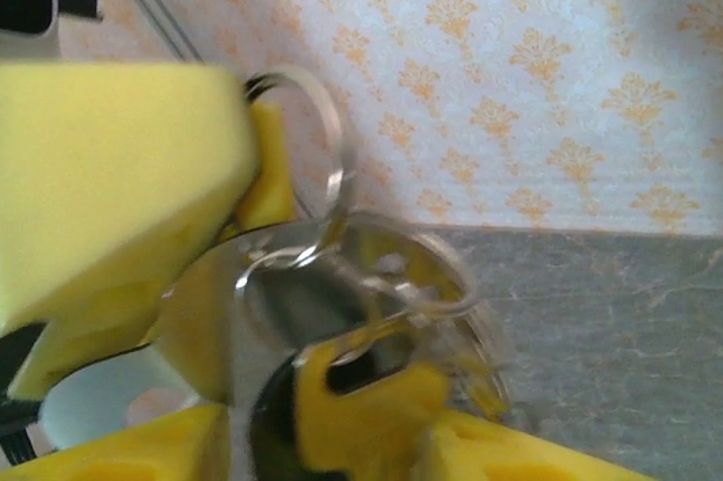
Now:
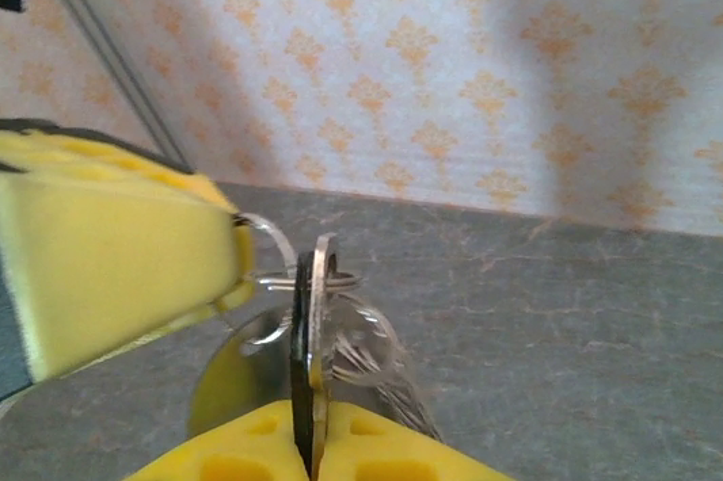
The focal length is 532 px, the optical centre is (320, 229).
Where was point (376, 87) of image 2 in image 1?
[502, 109]
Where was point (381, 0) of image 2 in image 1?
[501, 15]
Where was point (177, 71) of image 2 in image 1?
[291, 118]
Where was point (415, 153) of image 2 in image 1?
[553, 176]
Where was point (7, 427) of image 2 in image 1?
hidden
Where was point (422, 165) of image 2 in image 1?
[562, 189]
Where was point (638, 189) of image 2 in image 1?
out of view
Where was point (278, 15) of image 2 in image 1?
[389, 48]
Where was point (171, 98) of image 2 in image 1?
[288, 145]
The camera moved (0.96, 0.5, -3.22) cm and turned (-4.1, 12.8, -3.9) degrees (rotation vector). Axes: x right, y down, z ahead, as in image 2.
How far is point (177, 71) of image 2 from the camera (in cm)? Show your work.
Match in image 1: (291, 118)
Lens distortion: small
Corrected for the turn = (291, 118) rotated by (4.1, -12.8, 3.9) degrees = (176, 67)
Shift in y = 67 - 71 = -4 px, too small to triangulate
Estimated depth ~ 79.6 cm
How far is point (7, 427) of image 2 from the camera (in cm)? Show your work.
Match in image 1: hidden, so can't triangulate
Estimated depth ~ 66.4 cm
